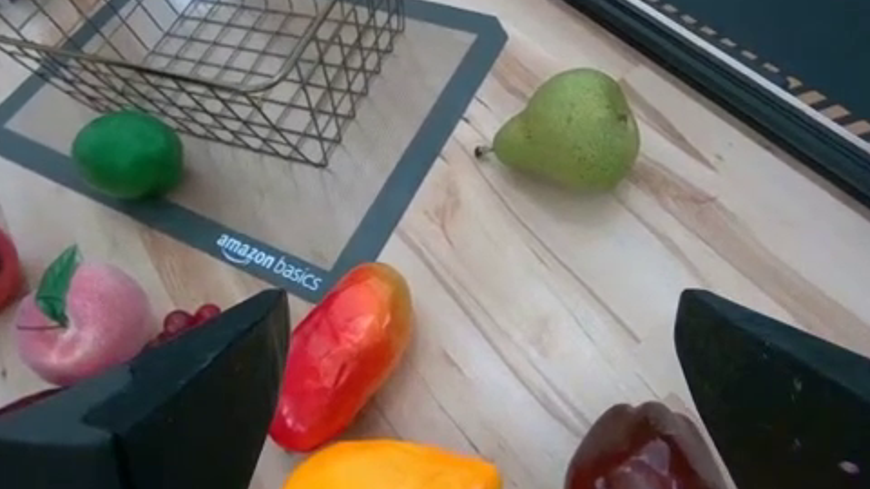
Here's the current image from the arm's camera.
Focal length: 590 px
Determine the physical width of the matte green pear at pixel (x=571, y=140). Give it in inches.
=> Probably around 3.1 in.
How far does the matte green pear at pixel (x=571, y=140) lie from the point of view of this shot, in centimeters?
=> I'd say 36.8 cm.
